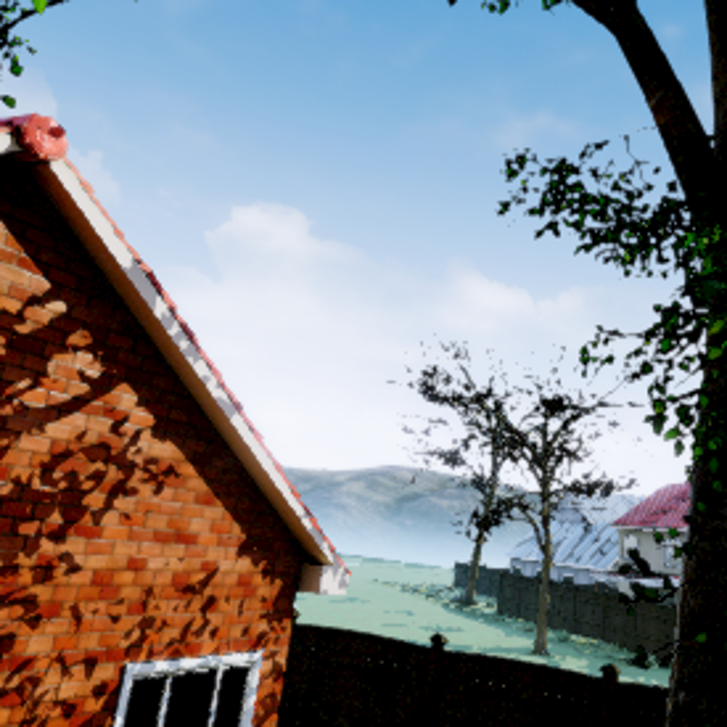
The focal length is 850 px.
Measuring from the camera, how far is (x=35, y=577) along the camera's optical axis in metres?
7.55

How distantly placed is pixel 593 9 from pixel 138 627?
7.71m

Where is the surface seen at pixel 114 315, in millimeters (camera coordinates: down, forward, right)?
(-526, 8025, -2234)

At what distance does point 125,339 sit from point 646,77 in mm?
5809

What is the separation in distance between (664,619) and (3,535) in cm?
3964

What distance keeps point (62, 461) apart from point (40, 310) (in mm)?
1291

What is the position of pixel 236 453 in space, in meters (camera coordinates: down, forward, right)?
(0.84, 9.48, -1.30)

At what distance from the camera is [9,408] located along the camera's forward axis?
283 inches

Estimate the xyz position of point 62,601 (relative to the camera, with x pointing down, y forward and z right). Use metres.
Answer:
(1.86, 7.78, -2.45)

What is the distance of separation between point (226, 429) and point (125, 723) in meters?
2.68

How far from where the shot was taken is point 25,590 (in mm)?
7469

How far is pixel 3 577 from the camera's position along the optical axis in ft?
23.9

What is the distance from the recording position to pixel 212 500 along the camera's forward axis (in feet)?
30.5

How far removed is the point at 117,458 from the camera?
818 centimetres

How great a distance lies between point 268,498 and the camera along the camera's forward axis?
10.00 meters

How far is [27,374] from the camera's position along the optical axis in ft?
24.0

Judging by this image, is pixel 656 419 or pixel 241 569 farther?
pixel 241 569

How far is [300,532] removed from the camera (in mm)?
10358

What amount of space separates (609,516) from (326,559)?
68.6 m
